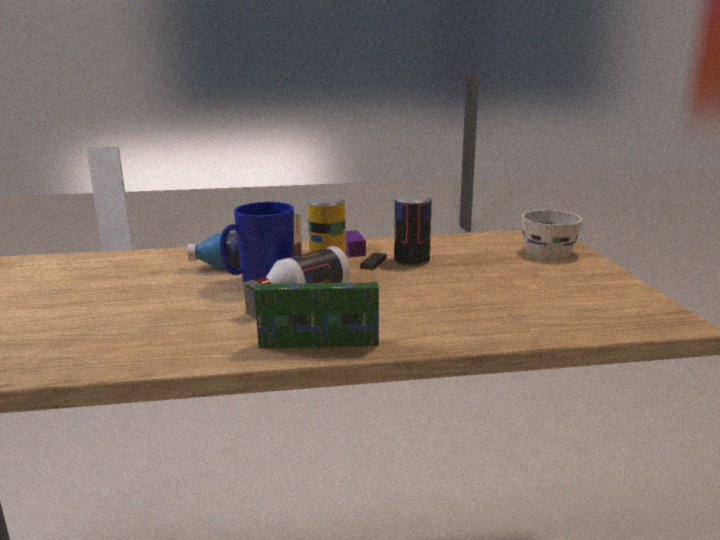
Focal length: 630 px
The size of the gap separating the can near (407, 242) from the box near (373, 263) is 1.5 centimetres.
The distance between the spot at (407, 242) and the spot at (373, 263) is 7.1 centimetres.
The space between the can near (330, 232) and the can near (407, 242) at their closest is 8.9 centimetres.
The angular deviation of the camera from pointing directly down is 70°.
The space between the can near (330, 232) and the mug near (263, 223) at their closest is 5.0 centimetres.
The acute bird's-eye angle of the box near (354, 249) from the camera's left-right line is 76°.
